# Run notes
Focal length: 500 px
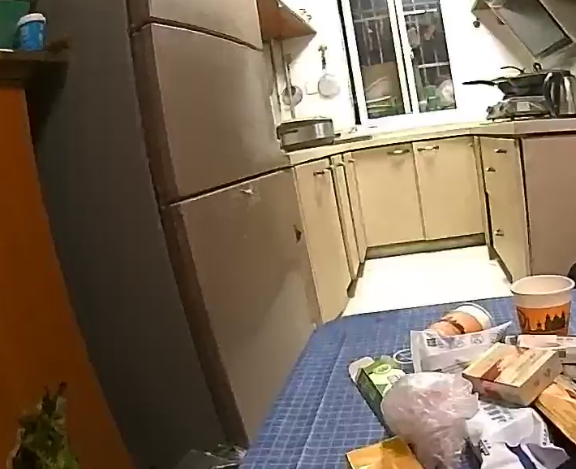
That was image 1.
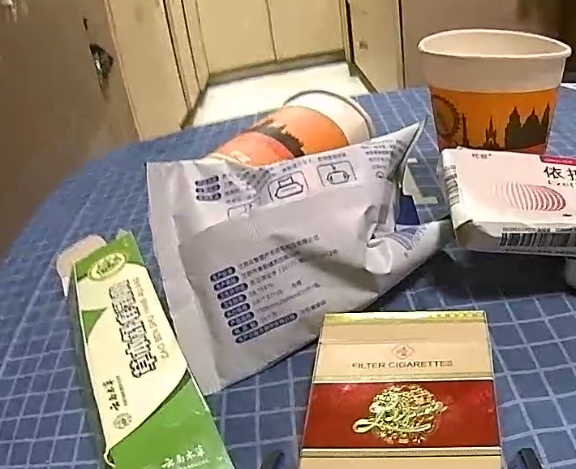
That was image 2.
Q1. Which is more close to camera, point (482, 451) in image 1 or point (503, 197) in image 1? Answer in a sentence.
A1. When point (482, 451) in image 1 and point (503, 197) in image 1 are compared by distance to the camera, the closer is point (482, 451) in image 1.

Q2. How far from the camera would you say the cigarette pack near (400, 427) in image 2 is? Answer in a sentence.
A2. In camera coordinates, the cigarette pack near (400, 427) in image 2 has a depth of 12.5cm.

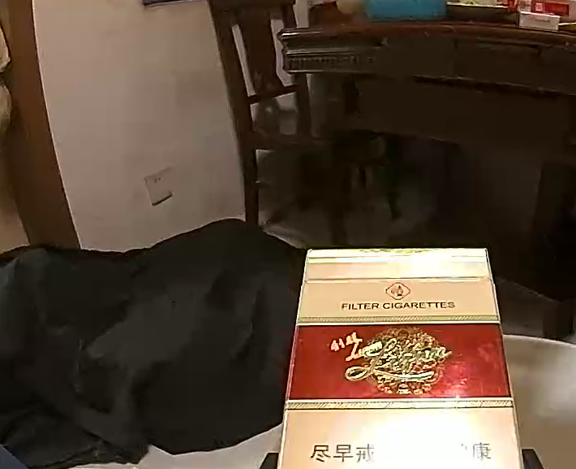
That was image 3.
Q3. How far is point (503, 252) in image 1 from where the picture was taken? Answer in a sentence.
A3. The distance from the camera to point (503, 252) in image 1 is 229.8cm.

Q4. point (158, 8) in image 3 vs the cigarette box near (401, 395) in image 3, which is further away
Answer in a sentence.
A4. Between the cigarette box near (401, 395) in image 3 and point (158, 8) in image 3, the one that lies farther from the camera is point (158, 8) in image 3.

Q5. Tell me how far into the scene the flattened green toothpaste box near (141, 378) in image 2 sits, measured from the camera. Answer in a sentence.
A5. The flattened green toothpaste box near (141, 378) in image 2 lies at roughly 16.1cm from the camera.

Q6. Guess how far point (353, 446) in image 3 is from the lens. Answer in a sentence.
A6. From the lens, point (353, 446) in image 3 is about 10.0cm away.

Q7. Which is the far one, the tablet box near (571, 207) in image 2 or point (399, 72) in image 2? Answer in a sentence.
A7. Checking the tablet box near (571, 207) in image 2 against point (399, 72) in image 2, the farther from the camera turns out to be point (399, 72) in image 2.

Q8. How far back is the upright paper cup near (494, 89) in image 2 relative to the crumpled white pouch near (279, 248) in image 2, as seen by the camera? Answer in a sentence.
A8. Subtracting the depth of the crumpled white pouch near (279, 248) in image 2 from that of the upright paper cup near (494, 89) in image 2 gives 2.8cm.

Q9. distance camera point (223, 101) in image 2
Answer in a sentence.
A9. Measured from the camera, point (223, 101) in image 2 is 252.2cm away.

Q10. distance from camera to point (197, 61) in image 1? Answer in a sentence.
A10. Along the camera's viewing axis, point (197, 61) in image 1 is 98.4cm out.

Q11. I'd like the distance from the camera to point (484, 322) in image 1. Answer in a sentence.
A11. Point (484, 322) in image 1 appears at a camera distance of 54.1cm.

